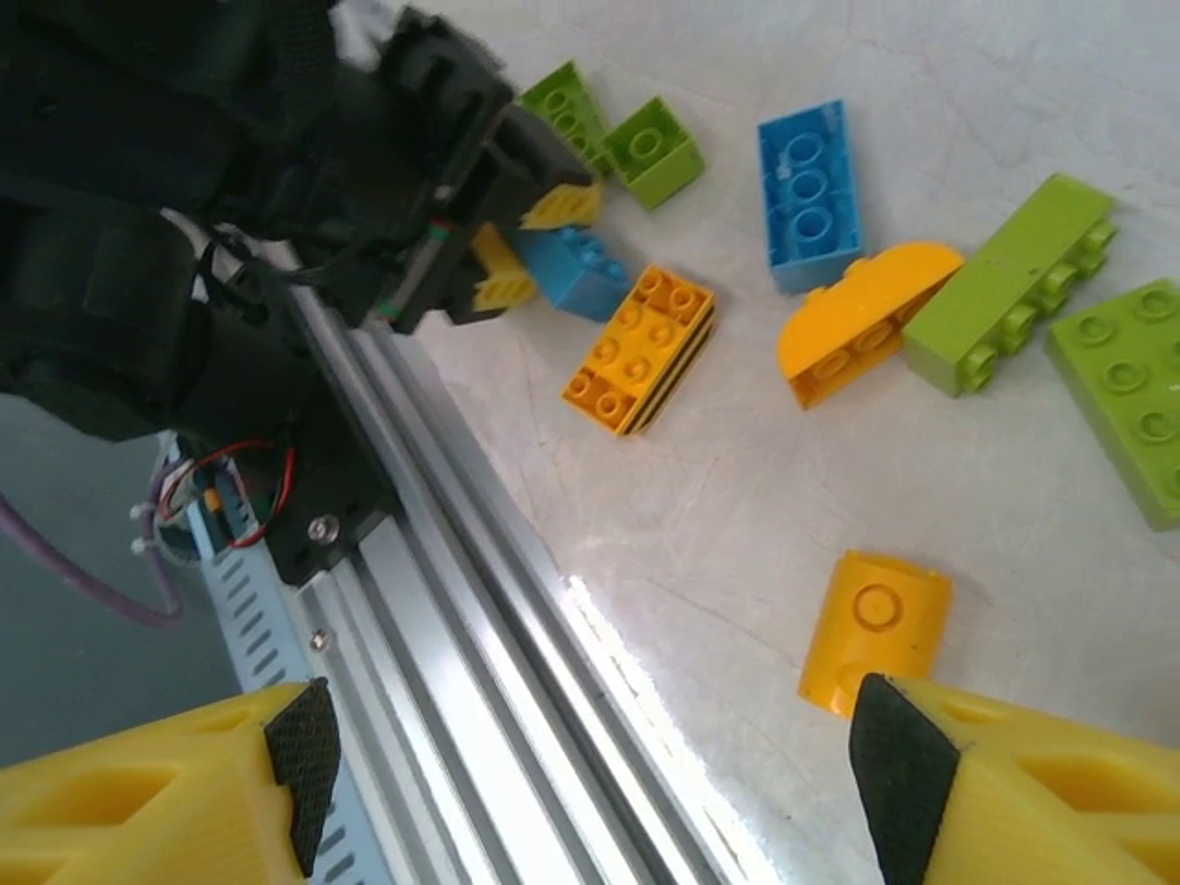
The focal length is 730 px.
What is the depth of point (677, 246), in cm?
30.2
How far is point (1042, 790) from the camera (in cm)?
6.3
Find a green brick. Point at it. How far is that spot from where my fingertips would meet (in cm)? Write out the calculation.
Where the fingertips would meet: pixel (593, 718), depth ≈ 9.3 cm
Green brick: pixel (653, 155), depth ≈ 29.4 cm
Ahead = object depth - fingertip depth = 29.4 - 9.3 = 20.1 cm
Right of the fingertips ≈ 2.8 cm
Down from the fingertips ≈ -15.3 cm
Total distance = √(ahead² + right² + down²) = √(20.1² + 2.8² + (-15.3)²) = 25.4 cm
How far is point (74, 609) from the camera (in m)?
0.380
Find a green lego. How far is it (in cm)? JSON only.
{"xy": [1014, 284], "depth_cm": 20.8}
